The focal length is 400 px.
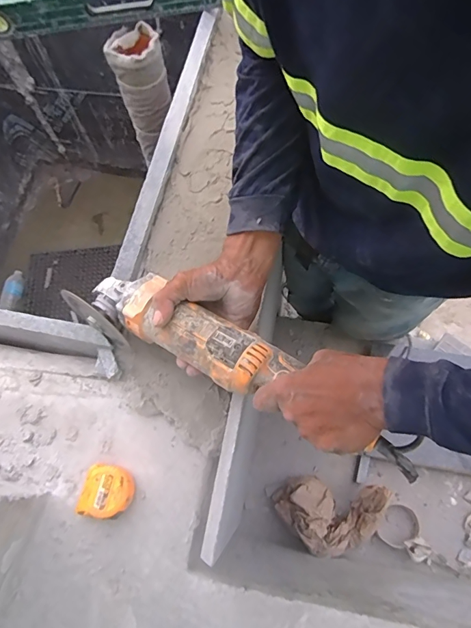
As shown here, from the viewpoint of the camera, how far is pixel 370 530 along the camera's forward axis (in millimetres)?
708

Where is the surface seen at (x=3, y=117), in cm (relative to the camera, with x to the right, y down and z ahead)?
(-100.7, -85.3, 181.8)

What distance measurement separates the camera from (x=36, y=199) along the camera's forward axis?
6.696ft

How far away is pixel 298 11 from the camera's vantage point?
0.232 m

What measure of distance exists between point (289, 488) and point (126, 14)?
0.916m

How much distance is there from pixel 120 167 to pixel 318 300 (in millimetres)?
1539

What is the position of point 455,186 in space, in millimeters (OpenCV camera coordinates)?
(144, -83, 258)

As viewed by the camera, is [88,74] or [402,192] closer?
[402,192]

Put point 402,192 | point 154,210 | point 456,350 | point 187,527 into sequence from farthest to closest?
1. point 456,350
2. point 154,210
3. point 187,527
4. point 402,192

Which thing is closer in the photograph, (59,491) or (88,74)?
(59,491)

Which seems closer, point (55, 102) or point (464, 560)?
point (464, 560)

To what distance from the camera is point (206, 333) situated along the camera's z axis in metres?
0.439

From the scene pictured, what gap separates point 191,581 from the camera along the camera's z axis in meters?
0.469

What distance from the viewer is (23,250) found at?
1.943m

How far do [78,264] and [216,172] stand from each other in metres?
1.409

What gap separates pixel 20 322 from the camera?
0.547m

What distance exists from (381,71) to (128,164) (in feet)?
6.584

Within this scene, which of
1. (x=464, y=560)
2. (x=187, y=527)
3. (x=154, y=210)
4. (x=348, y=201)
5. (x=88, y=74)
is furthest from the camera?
(x=88, y=74)

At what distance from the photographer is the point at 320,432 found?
35.8 cm

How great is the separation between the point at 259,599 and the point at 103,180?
6.634ft

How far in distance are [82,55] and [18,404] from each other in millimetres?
1479

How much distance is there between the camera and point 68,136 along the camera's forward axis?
189.7 cm

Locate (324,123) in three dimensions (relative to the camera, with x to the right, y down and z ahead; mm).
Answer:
(66, -141, 298)
